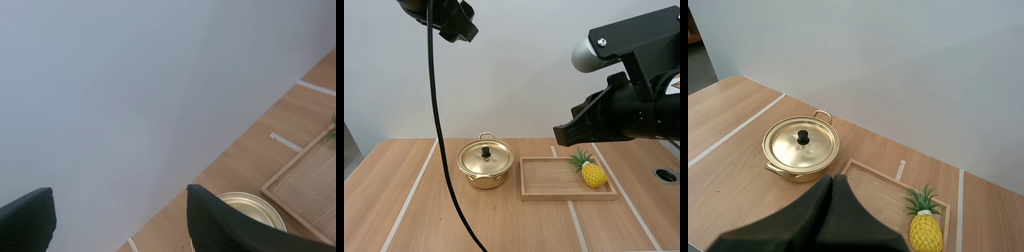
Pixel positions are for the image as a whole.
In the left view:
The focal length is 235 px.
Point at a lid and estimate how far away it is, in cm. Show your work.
Pixel: (249, 204)
Opposite edges: (226, 193), (283, 221)
Size in the image = sqrt((283 - 226)^2 + (221 - 193)^2) = 64 px
Real size ≈ 11.0 cm
Distance = focal length * real size / size in the image = 235 * 11.0 / 64 = 40.4 cm
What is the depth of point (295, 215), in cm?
43.2
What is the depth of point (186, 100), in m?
0.47
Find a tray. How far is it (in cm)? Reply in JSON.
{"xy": [306, 186], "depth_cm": 46.2}
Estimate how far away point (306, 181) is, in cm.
46.6
